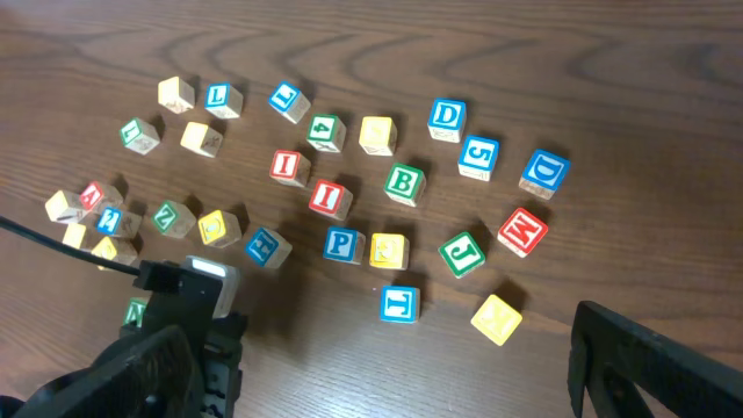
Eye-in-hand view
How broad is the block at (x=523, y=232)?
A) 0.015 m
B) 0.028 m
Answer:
B)
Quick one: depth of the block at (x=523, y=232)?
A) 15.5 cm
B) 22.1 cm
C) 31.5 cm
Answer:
C)
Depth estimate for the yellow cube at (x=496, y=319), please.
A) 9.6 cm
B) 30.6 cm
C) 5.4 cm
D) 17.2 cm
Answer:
B)
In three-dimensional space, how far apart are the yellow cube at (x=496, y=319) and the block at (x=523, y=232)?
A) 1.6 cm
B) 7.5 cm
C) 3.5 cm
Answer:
B)
